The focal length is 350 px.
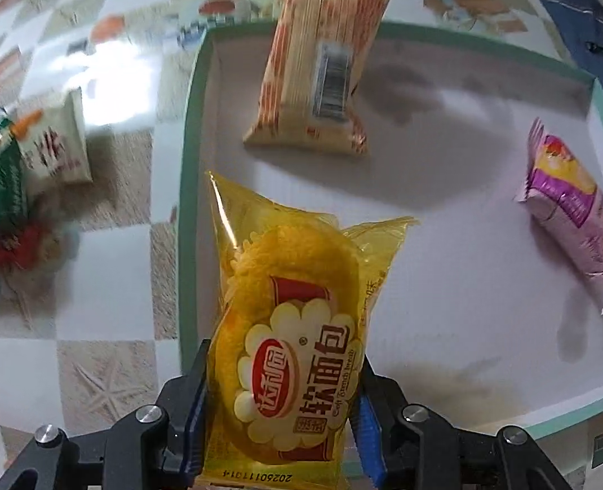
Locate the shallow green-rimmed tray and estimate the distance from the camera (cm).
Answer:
(189,155), 14.9 cm

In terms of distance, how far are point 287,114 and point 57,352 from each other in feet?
0.584

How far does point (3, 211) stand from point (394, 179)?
21.2 centimetres

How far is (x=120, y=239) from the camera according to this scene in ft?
0.551

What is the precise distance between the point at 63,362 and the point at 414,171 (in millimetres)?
222

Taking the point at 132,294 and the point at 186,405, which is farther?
the point at 132,294

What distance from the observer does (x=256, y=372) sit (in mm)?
80

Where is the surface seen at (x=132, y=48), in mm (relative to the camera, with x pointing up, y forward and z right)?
(142, 196, -117)

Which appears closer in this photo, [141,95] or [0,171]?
[0,171]

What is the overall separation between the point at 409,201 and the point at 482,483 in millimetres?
139

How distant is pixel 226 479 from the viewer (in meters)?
0.081

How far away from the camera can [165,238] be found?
0.169 metres

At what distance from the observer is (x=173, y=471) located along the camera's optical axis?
2.34 inches

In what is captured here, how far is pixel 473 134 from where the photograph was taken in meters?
0.184

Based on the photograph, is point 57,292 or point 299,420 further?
point 57,292

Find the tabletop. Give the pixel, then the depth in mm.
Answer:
[98, 370], 153 mm

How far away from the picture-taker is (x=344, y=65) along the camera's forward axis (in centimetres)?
14.1

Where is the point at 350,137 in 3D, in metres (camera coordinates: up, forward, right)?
(0.050, 0.155, 0.023)

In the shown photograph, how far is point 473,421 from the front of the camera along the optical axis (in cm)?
15.1
